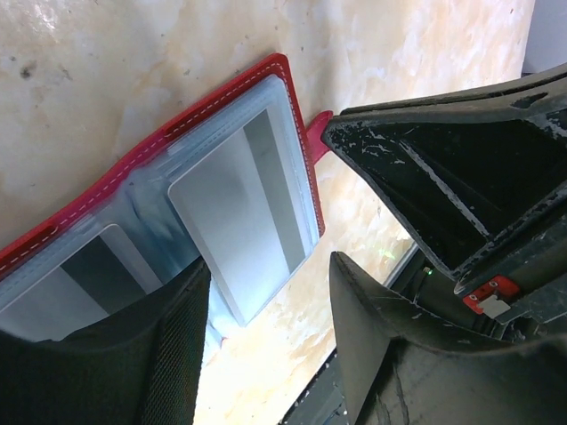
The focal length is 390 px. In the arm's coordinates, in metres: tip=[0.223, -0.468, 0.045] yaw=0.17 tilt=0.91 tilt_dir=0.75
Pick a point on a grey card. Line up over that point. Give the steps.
Grey card: pixel (231, 220)
Going straight down, the gripper lands at: (244, 247)
Gap right in the picture ≈ -0.007 m
Gap up in the picture ≈ 0.015 m
Picture right, in the arm's axes = (cos(yaw), sin(yaw)) = (cos(0.17), sin(0.17)) = (0.986, 0.169)
Picture up, in the arm's axes = (-sin(yaw), cos(yaw)) = (-0.169, 0.986)
Move = gap right * picture right + gap up * picture up = -0.007 * (0.986, 0.169) + 0.015 * (-0.169, 0.986) = (-0.009, 0.014) m
New position = tip + move = (0.223, -0.468) + (-0.009, 0.014) = (0.214, -0.454) m
Length of the move = sqrt((-0.009)^2 + 0.014^2) = 0.017 m
Lined up already (within 0.02 m)? 0.017 < 0.02, so yes
